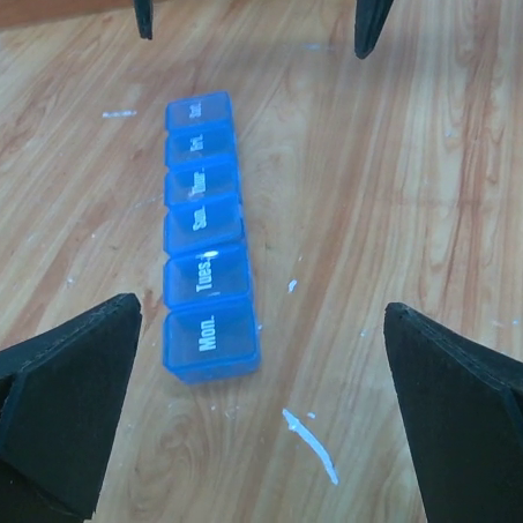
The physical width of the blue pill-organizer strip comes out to 38 mm.
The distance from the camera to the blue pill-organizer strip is 186 mm.
